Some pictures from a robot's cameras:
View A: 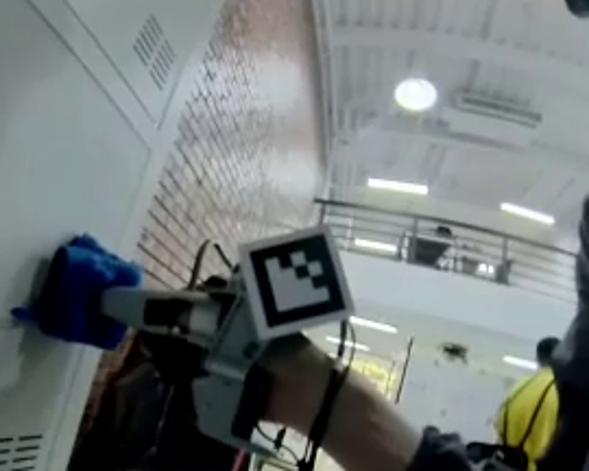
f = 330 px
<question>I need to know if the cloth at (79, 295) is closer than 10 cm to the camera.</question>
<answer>No</answer>
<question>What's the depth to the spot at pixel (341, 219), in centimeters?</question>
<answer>About 464.6 cm</answer>
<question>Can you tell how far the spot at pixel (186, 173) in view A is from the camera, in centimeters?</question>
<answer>About 123.0 cm</answer>
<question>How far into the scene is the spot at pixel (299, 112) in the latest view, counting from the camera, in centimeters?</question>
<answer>About 316.8 cm</answer>
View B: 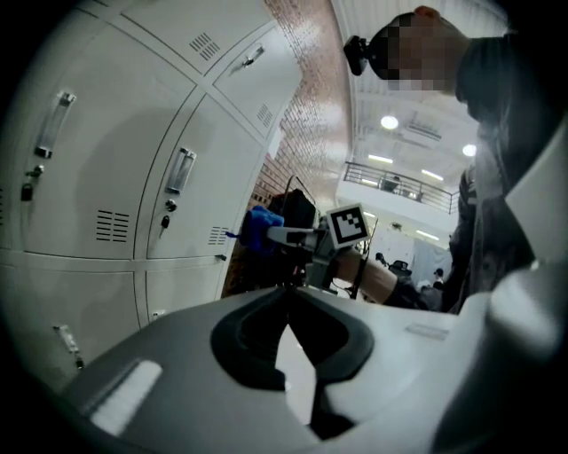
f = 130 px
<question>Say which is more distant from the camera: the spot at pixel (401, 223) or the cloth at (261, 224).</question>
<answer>The spot at pixel (401, 223)</answer>
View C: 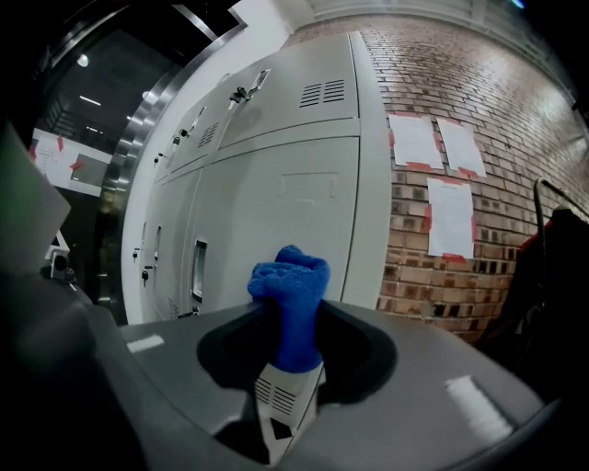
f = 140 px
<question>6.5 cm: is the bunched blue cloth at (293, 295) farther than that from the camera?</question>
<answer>Yes</answer>
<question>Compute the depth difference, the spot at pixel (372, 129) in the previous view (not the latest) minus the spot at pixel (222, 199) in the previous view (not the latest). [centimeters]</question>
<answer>About 276.3 cm</answer>
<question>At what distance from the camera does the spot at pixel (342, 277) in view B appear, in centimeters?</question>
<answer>About 22.5 cm</answer>
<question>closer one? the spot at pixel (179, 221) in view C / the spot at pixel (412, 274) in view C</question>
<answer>The spot at pixel (179, 221) in view C</answer>
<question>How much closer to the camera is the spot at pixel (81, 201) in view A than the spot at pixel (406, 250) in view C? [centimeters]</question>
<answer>17.4 cm</answer>
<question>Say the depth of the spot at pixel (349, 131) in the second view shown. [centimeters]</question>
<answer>About 318.8 cm</answer>
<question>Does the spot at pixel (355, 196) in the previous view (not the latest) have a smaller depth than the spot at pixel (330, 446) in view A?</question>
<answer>No</answer>
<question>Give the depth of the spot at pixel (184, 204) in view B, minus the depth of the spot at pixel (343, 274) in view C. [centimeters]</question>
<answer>16.4 cm</answer>
